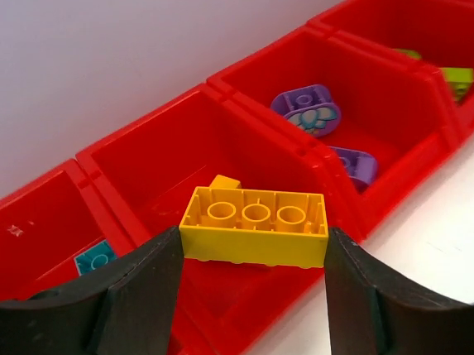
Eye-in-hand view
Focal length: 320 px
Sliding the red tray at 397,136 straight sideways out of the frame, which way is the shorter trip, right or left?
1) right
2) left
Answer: 1)
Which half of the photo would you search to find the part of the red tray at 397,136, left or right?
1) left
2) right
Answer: 2)
